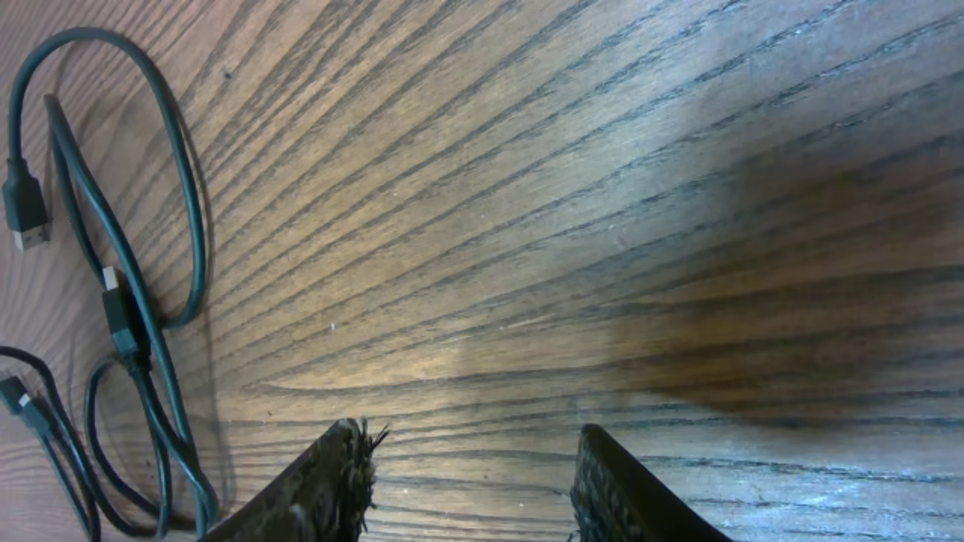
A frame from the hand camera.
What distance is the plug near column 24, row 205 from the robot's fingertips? Roughly 26.7 centimetres.
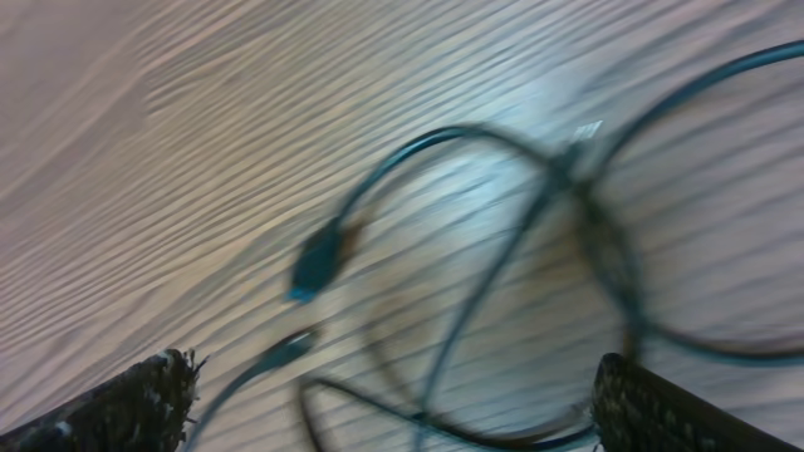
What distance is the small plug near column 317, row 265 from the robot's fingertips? Roughly 9.4 centimetres.
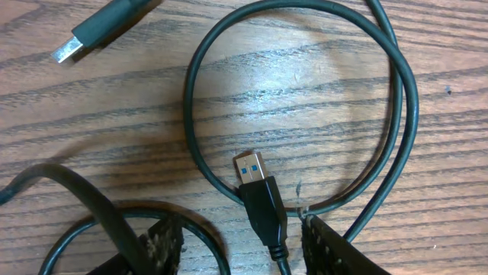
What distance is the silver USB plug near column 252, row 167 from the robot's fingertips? Roughly 2.9 centimetres.
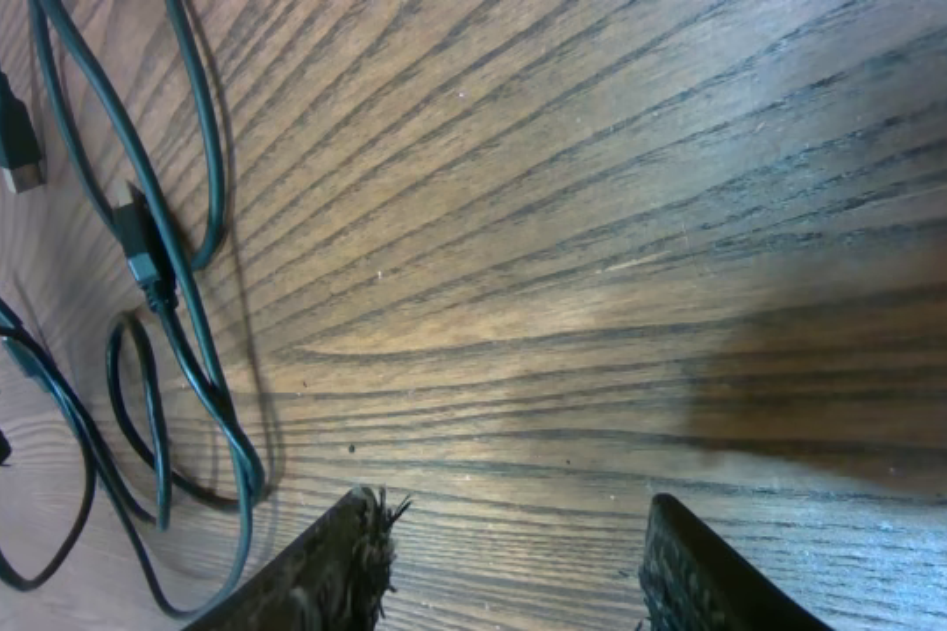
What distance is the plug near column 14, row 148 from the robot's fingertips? Roughly 26.4 centimetres.
